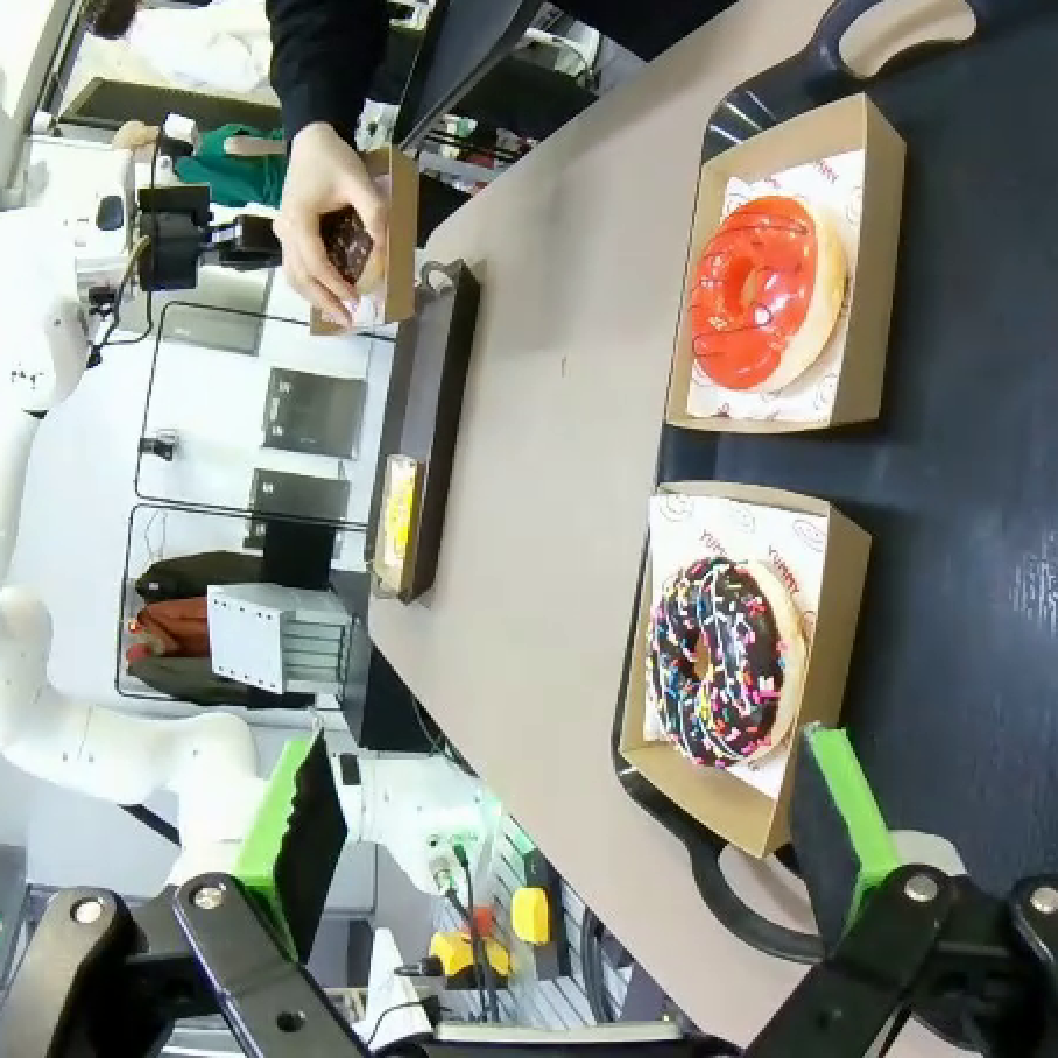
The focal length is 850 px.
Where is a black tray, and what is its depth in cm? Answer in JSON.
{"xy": [1012, 485], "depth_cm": 26.5}
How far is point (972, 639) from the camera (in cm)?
27.4
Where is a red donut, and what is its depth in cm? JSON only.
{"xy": [767, 283], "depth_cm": 36.9}
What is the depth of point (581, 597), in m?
0.58
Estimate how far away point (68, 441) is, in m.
4.05
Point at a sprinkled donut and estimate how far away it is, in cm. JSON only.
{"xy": [725, 651], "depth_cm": 35.0}
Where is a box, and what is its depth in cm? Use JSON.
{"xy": [835, 392], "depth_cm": 32.1}
